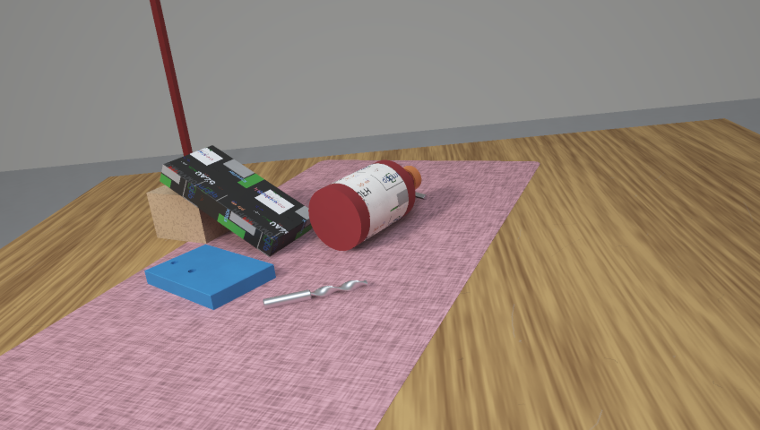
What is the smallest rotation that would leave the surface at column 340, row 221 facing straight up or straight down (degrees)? ~90°
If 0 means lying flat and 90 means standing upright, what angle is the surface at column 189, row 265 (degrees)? ~2°
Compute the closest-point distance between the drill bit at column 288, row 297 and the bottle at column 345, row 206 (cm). ~7.1 cm
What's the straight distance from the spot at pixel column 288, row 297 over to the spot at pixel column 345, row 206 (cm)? ~12.2 cm
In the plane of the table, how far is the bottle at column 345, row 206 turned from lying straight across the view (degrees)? ~55°
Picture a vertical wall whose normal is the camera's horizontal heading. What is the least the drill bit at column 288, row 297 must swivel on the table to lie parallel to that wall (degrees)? ~15°
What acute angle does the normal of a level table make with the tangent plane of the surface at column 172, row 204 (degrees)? ~0°
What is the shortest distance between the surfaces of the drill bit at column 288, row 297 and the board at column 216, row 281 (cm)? ~3.7 cm
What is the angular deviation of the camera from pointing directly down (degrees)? ~70°
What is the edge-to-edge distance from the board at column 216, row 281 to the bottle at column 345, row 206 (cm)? ~7.4 cm
